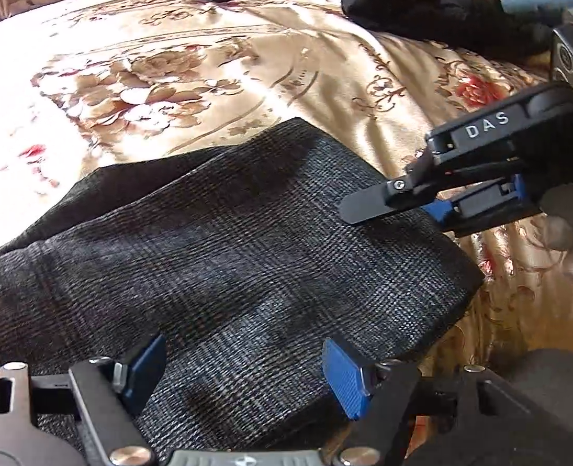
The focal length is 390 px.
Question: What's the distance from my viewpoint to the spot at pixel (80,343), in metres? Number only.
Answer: 0.144

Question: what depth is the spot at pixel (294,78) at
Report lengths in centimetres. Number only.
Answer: 43.3

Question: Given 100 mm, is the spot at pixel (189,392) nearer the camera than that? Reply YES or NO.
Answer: NO.

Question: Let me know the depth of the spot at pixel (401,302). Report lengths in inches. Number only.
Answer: 7.2

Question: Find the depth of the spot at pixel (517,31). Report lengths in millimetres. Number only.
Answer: 562

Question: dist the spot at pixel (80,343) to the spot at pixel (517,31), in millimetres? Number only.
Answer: 796

